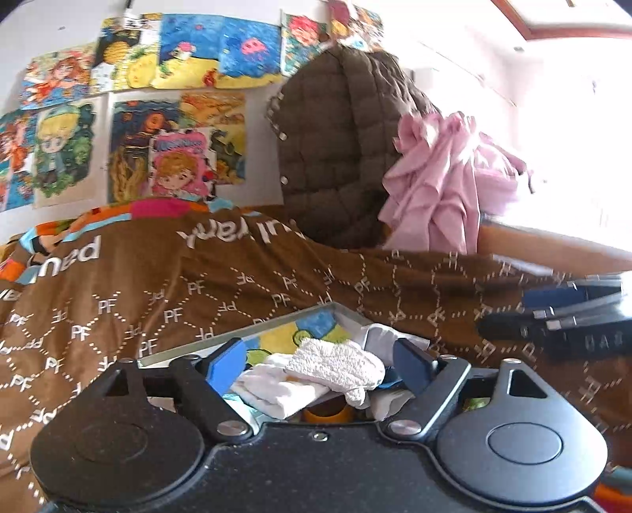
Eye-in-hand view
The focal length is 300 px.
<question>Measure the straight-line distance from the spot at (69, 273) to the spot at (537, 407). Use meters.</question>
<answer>0.663 m.</answer>
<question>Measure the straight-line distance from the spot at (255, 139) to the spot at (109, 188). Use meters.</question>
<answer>0.588 m.</answer>
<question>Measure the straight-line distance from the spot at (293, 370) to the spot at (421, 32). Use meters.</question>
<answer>2.104 m.</answer>
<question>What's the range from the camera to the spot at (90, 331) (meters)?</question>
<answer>0.361 m.</answer>
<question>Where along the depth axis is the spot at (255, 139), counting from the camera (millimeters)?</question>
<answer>1058 mm.</answer>
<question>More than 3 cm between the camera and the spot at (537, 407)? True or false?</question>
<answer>True.</answer>
